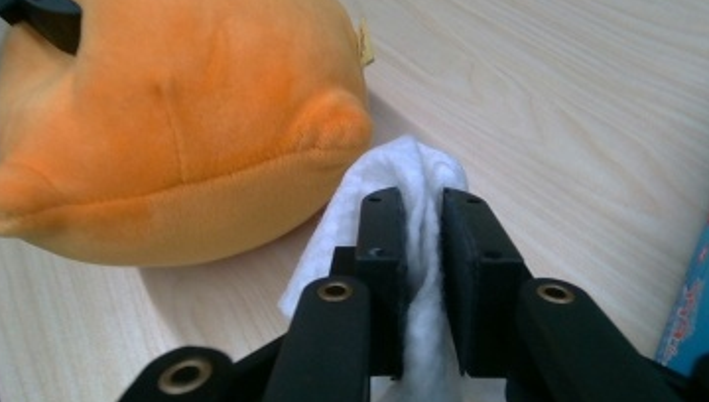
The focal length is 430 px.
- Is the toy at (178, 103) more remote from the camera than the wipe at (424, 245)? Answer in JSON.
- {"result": true}
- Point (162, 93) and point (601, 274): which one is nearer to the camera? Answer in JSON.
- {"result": "point (162, 93)"}
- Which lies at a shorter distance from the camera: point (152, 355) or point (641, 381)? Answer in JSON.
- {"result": "point (641, 381)"}
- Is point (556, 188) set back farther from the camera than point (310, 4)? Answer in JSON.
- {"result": true}
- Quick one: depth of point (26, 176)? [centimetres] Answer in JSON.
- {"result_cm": 11.2}
